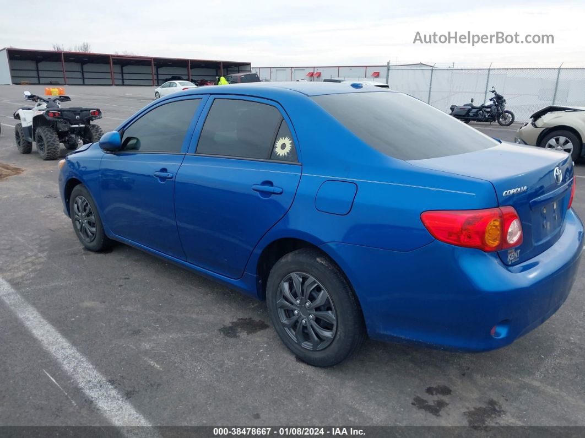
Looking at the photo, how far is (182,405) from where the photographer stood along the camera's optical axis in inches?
99.1

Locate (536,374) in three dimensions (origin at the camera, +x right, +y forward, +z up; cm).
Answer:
(144, 280, -91)

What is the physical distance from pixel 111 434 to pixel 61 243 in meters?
3.22

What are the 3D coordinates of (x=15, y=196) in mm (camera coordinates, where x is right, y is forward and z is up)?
(-4127, 7090, 328)

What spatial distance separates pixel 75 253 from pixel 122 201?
1117 mm

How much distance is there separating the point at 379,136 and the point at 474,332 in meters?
1.17

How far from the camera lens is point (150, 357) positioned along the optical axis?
2.96 meters

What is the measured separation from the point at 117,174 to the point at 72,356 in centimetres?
163

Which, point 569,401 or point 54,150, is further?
point 54,150

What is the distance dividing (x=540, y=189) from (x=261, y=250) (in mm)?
1590

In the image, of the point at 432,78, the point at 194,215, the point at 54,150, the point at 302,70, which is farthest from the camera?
the point at 302,70

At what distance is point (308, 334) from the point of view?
2.86 meters

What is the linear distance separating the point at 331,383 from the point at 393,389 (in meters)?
0.35

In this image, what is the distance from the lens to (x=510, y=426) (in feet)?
7.78

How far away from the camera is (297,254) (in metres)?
2.77

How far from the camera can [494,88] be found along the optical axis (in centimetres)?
2125

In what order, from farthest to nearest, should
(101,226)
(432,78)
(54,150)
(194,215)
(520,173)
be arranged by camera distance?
(432,78), (54,150), (101,226), (194,215), (520,173)

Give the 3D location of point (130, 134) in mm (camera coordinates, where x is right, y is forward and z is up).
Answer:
(-1404, 4137, 737)

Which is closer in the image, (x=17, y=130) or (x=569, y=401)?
(x=569, y=401)

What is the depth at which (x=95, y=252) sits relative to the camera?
187 inches

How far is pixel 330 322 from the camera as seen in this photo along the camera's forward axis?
2.69 metres

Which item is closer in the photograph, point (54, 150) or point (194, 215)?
point (194, 215)

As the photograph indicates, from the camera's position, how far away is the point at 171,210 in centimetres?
352
